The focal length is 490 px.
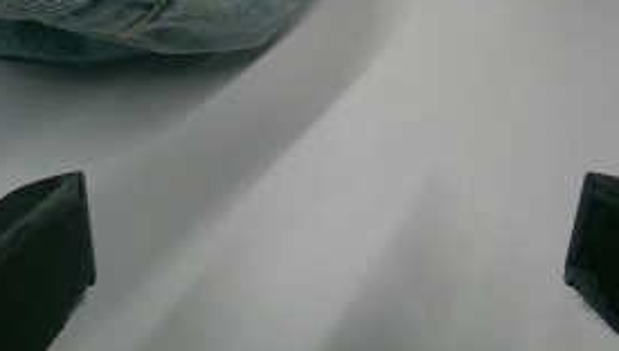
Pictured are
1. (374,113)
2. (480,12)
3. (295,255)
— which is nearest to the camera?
(295,255)

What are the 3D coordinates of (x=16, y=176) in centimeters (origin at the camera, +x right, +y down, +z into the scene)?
(-8.4, 0.0, 13.6)

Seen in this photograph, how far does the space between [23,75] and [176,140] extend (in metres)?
0.06

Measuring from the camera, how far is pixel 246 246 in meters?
0.14

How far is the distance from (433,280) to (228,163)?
71mm

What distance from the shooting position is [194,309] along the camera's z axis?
12.6cm

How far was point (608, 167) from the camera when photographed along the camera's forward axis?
0.606 ft

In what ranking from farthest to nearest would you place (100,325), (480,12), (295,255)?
1. (480,12)
2. (295,255)
3. (100,325)

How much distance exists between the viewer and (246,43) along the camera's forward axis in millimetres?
168

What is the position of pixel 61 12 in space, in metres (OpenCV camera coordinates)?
(-0.064, -0.042, 0.121)

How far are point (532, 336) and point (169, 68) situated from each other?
14.2cm

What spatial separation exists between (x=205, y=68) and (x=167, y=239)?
0.07 metres

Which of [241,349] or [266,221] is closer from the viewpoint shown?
[241,349]

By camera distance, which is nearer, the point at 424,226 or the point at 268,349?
the point at 268,349

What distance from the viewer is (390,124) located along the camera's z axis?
175mm

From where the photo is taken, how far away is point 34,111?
0.15 m

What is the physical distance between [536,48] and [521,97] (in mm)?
36

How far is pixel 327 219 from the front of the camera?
0.488 ft

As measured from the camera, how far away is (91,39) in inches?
5.86

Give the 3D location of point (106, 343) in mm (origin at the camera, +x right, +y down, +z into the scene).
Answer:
(-49, 41, 117)

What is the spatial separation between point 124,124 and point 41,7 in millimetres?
44

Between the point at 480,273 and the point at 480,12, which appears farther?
the point at 480,12

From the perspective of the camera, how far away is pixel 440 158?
0.17 meters
